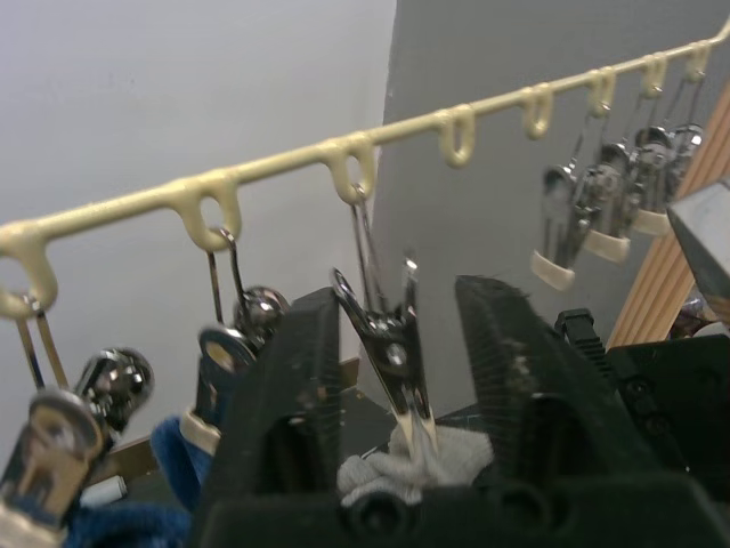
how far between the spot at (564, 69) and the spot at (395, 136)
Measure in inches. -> 25.5 in.
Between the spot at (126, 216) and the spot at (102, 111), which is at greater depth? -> The spot at (102, 111).
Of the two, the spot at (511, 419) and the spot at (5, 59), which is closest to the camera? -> The spot at (511, 419).
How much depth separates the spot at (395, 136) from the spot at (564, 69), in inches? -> 20.7 in.
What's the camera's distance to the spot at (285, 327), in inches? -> 3.7 in.
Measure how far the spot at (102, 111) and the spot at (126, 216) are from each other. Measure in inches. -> 28.7 in.
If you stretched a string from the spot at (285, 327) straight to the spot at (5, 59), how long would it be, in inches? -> 29.1 in.
